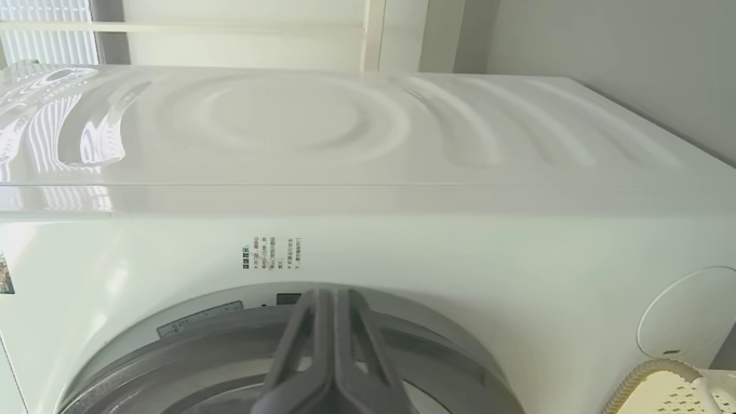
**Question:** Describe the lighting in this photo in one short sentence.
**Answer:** The scene is brightly lit, with shiny reflections on the white surface at the left.

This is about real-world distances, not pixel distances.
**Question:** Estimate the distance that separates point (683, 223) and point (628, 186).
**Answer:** 5.6 centimetres

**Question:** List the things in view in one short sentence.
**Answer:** A white front-loading washing machine, part of a cream perforated basket, a grey wall and a dark gripper are in view.

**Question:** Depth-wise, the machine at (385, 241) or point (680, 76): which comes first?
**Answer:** the machine at (385, 241)

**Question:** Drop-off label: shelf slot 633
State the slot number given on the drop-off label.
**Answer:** Shelf slot 633

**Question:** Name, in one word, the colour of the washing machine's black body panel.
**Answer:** White

